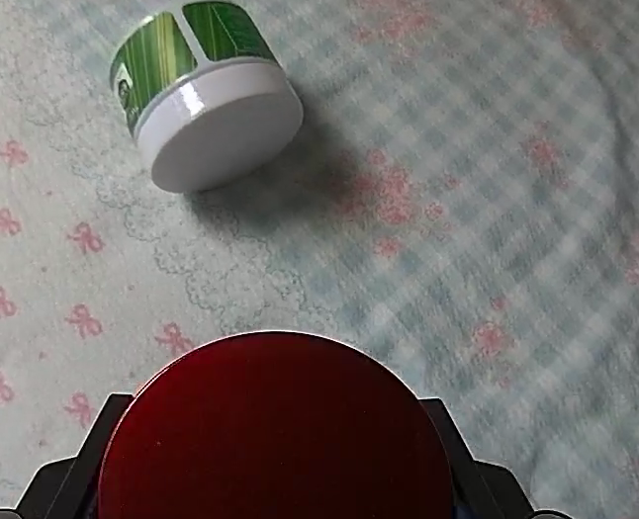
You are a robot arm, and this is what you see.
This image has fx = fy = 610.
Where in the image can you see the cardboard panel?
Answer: This image doesn't seem to have a cardboard panel in it.
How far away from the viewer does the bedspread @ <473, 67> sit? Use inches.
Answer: Around 12.0 inches.
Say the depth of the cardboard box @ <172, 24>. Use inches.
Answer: I can't find the cardboard box in this picture.
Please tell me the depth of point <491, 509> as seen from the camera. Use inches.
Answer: Approximately 3.2 inches.
